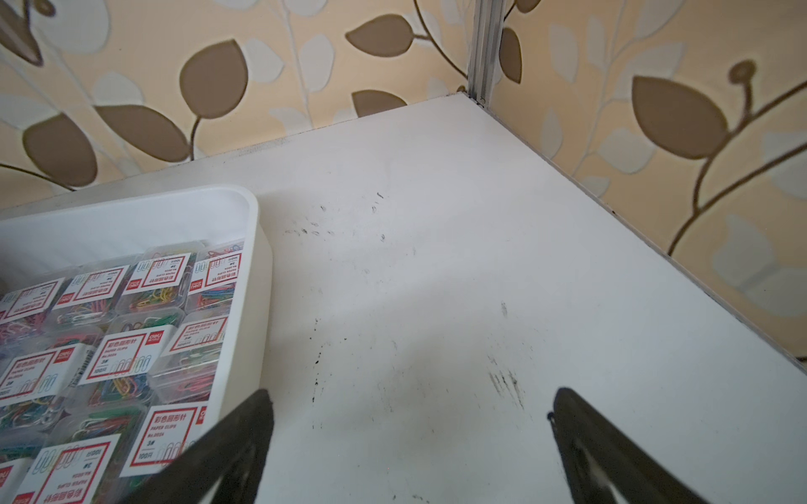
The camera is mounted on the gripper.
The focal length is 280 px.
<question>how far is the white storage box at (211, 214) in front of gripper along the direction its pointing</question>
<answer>~20.4 centimeters</answer>
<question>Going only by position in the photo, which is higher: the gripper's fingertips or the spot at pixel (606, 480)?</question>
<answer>the gripper's fingertips</answer>
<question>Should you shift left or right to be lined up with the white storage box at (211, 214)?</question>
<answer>left</answer>
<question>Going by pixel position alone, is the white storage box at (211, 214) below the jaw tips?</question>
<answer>no</answer>
